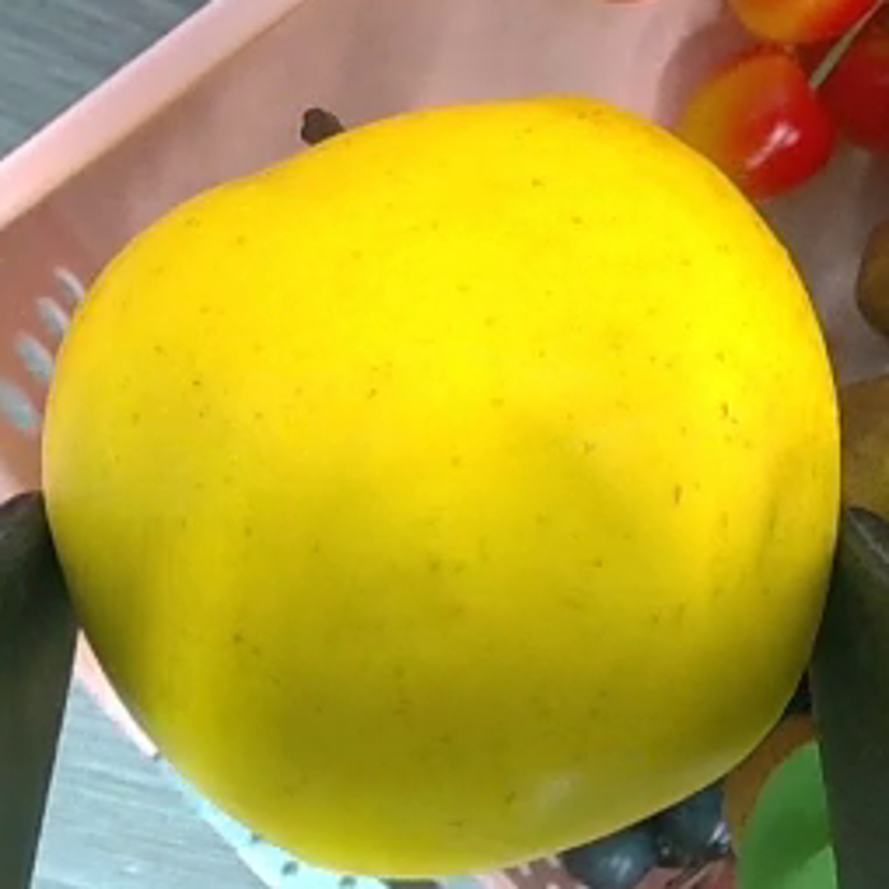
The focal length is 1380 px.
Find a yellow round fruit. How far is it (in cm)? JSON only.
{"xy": [442, 474], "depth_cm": 10.6}
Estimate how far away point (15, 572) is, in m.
0.128
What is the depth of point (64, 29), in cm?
21.4
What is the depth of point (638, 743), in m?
0.114
